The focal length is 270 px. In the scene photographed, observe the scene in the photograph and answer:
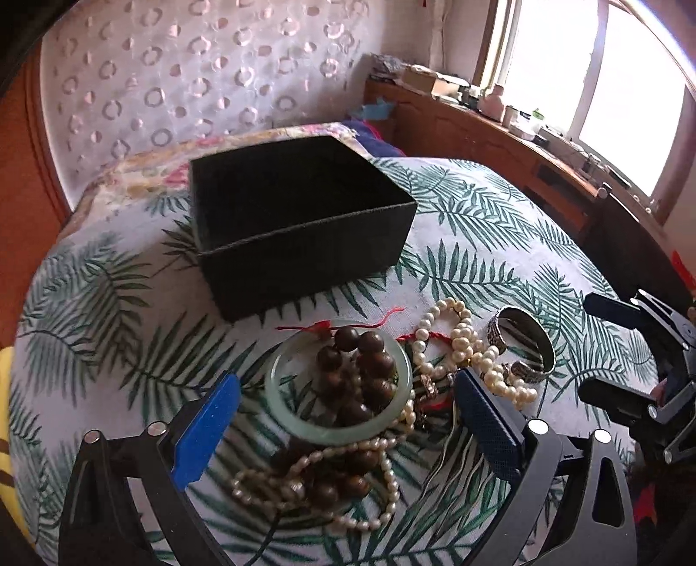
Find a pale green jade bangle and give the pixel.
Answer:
(339, 431)

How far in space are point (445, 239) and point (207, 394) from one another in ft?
0.714

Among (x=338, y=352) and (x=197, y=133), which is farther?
(x=197, y=133)

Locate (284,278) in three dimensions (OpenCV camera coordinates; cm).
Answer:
(-3.4, -1.0, 14.3)

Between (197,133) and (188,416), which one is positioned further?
(197,133)

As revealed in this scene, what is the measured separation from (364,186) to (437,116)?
1582 mm

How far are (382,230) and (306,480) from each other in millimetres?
136

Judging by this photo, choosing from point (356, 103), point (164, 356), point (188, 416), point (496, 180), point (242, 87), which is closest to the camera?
point (188, 416)

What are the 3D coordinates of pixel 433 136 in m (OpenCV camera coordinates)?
(0.533, -0.984, 1.382)

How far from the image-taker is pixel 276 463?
104 mm

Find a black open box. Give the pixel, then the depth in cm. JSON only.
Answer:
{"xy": [300, 227], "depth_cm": 12.2}

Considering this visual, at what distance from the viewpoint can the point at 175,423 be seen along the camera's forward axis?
66 mm

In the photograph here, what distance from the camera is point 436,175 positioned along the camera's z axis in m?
0.317

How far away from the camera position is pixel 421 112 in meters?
1.366

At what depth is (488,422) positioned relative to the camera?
7.5 centimetres

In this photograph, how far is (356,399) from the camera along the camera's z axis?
11.2cm

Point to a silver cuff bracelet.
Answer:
[532,341]

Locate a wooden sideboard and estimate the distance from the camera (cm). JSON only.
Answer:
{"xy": [500, 139], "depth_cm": 101.3}

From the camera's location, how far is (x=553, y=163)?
826 mm

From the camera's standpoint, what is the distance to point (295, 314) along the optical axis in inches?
6.31

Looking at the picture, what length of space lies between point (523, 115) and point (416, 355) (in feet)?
5.852
